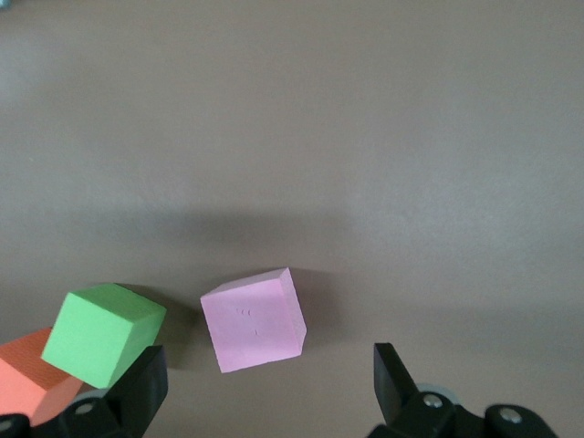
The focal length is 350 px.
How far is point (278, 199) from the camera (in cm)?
31.8
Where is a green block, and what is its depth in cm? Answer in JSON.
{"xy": [106, 324], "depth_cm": 27.4}
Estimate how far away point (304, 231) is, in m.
0.316
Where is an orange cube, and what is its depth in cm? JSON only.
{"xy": [37, 390], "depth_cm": 28.0}
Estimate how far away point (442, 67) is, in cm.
30.1
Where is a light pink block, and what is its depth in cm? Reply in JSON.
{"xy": [254, 318], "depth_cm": 25.9}
